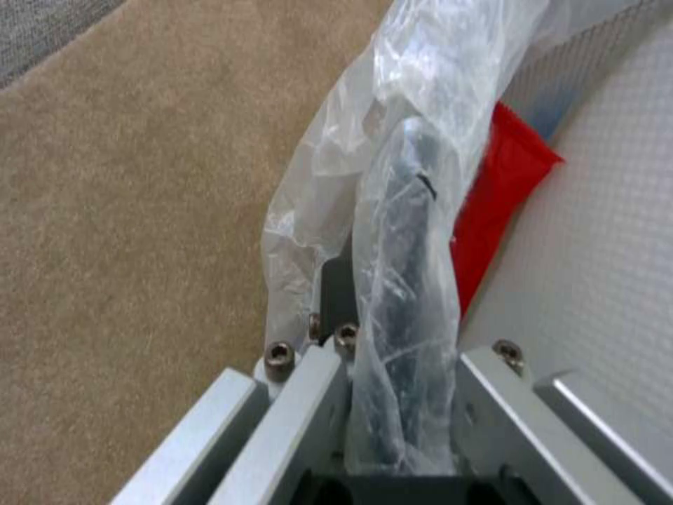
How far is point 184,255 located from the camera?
0.385 metres

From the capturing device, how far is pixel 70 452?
0.285 meters

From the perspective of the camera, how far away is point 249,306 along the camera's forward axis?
397 mm

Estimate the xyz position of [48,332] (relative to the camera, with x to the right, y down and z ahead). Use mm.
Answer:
(-260, 52, 307)

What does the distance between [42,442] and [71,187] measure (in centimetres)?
19.1

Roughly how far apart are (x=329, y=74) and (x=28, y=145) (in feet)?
1.409

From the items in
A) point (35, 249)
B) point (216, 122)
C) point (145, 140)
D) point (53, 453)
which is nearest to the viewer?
point (53, 453)

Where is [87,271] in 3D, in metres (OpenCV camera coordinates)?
(-0.247, 0.012, 0.337)

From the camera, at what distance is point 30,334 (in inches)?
11.85

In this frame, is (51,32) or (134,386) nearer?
(134,386)

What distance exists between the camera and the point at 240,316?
1.273ft

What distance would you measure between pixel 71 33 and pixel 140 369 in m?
0.341

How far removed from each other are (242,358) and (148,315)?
0.329ft

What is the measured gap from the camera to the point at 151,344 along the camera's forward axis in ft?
1.113

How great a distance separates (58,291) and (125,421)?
11.4cm

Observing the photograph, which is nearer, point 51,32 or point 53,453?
point 53,453

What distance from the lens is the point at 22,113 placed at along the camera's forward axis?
1.196ft

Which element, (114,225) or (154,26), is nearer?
(114,225)

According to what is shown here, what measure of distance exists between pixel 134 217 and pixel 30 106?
0.143m

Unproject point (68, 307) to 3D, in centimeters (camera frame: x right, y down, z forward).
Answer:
(-25.2, 3.7, 32.0)

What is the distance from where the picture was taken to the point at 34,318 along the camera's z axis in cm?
30.6

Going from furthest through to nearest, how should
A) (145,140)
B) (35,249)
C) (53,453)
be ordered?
(145,140) → (35,249) → (53,453)

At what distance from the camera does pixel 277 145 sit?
500 millimetres
